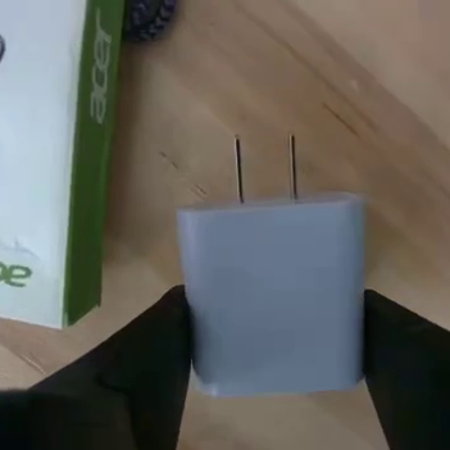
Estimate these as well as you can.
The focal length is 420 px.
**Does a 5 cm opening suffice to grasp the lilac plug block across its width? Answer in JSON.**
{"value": true}

